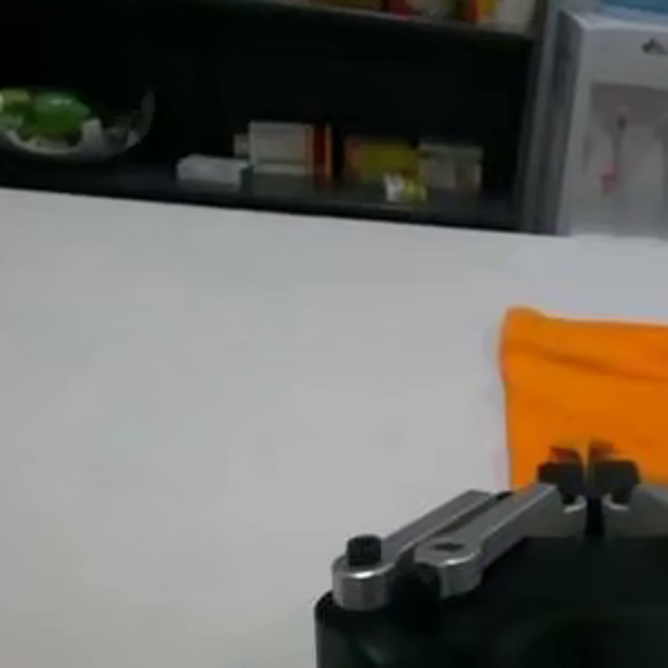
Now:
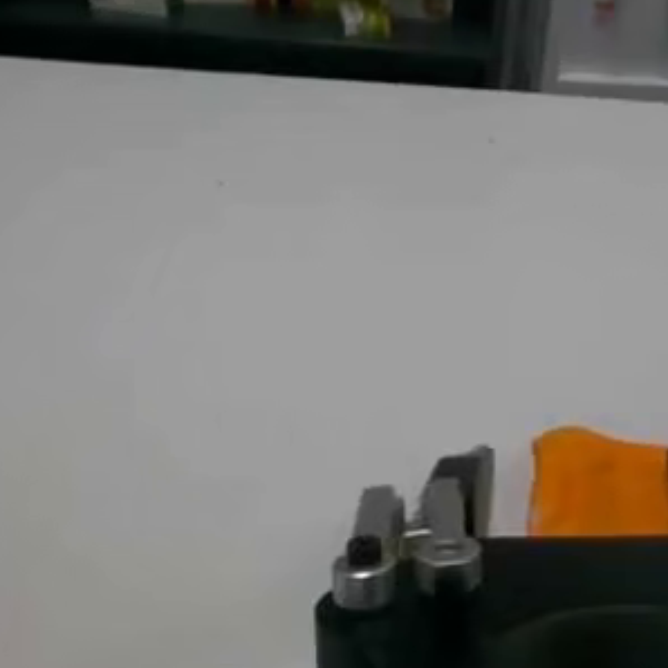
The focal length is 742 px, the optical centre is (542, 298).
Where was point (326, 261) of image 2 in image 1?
[376, 332]
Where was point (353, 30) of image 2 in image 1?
[394, 197]
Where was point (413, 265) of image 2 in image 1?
[434, 337]
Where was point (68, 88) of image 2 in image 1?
[201, 224]
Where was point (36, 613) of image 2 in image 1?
[205, 497]
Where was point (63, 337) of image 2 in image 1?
[209, 366]
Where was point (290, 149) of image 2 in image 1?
[353, 266]
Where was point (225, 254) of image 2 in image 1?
[309, 326]
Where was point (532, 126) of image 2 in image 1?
[526, 256]
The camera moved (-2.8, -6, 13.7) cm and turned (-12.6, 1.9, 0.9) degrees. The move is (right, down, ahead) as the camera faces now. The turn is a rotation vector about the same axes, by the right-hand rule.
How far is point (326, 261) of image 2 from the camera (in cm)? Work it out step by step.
Match in image 1: (376, 332)
Lens distortion: small
Corrected for the turn = (376, 332) rotated by (12.6, -1.9, -0.9) degrees = (347, 170)
Shift in y = 170 - 261 = -91 px
Pixels from centre = 170 - 298 = -128 px
Depth = (focal length * move down - pixels from centre * move ahead) / shift = (742 * (-6) - (-128) * 13.7) / (-91) = (-4452 - (-1753.6)) / (-91) = -2698.4 / (-91) = 29.7 cm
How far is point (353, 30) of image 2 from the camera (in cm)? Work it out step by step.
Match in image 1: (394, 197)
Lens distortion: small
Corrected for the turn = (394, 197) rotated by (12.6, -1.9, -0.9) degrees = (356, 24)
Shift in y = 24 - 30 = -6 px, too small to triangulate
Depth by eye ≈ 131.6 cm
